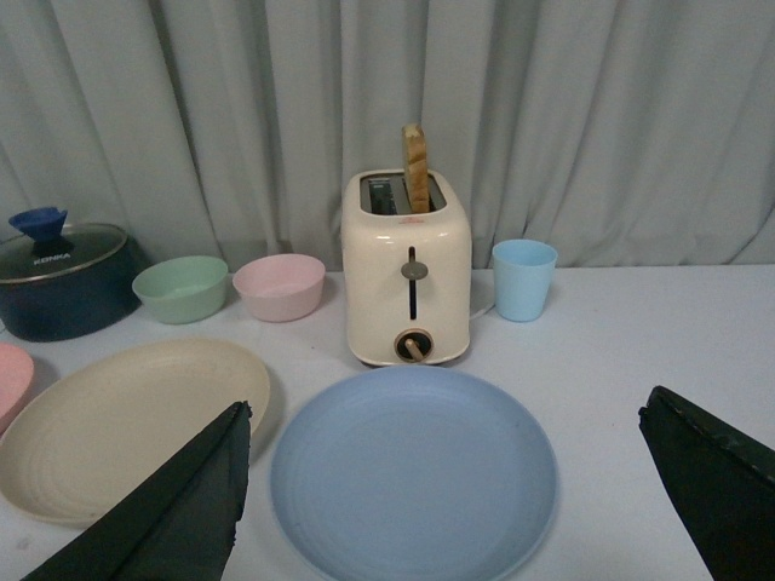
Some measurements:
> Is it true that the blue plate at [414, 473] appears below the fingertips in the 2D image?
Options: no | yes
yes
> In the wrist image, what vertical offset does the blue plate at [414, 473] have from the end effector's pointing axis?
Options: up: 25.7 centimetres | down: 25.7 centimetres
down: 25.7 centimetres
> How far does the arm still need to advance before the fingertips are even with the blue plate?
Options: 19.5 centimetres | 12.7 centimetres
19.5 centimetres
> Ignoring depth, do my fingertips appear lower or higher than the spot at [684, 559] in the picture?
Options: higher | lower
higher
